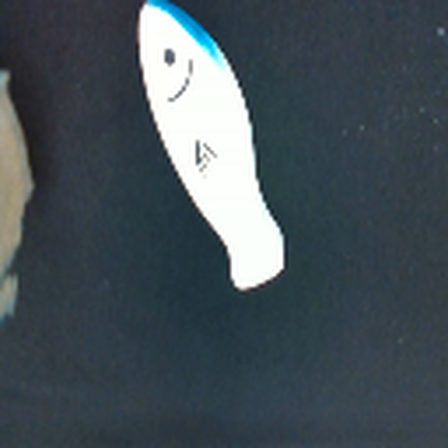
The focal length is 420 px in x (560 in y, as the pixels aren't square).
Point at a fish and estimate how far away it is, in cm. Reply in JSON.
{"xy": [211, 141], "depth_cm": 17.6}
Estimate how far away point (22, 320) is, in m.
0.231
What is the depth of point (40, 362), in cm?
24.3
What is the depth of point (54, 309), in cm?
22.9
